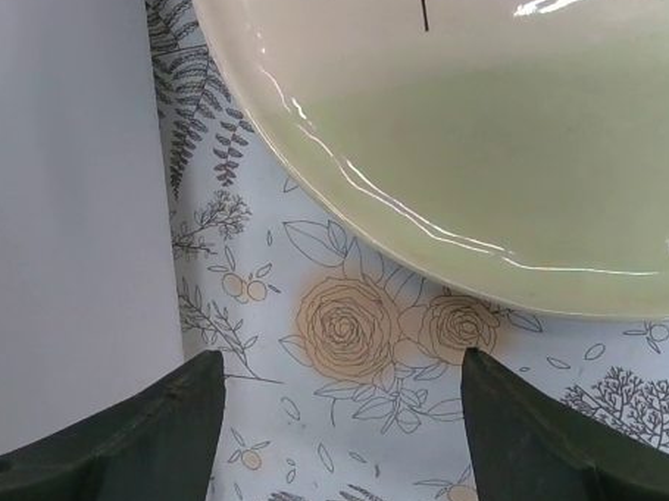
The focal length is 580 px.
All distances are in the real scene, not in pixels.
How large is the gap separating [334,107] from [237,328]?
0.108m

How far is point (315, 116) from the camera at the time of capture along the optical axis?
0.514 feet

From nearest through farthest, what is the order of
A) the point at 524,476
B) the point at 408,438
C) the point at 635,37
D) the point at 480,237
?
the point at 524,476 < the point at 635,37 < the point at 480,237 < the point at 408,438

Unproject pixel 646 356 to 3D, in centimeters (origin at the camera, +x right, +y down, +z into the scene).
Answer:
(10.0, 3.4, 17.9)

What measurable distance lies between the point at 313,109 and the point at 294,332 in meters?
0.094

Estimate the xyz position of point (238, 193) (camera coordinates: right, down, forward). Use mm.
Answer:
(-35, -21, 216)

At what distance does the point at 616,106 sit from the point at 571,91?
0.011m

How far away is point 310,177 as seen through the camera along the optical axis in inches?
6.23

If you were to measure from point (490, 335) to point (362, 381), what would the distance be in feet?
0.169

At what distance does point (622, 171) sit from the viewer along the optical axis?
0.133 meters

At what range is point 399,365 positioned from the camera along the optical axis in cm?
20.9

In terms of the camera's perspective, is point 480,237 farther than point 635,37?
Yes

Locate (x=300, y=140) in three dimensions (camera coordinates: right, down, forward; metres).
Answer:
(-0.009, -0.030, 0.158)

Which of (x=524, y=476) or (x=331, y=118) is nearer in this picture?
(x=524, y=476)

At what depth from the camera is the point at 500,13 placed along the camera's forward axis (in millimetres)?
136

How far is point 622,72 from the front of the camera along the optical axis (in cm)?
12.9

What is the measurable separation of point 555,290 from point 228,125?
0.421 feet

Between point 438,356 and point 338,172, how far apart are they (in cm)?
8.2

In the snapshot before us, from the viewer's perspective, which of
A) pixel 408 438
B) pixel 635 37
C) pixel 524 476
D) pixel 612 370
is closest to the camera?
pixel 524 476

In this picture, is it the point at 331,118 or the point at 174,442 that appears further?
the point at 331,118

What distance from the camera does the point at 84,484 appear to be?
70 mm

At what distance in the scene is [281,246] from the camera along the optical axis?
21.5cm

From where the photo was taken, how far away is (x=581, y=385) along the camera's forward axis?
0.616 ft
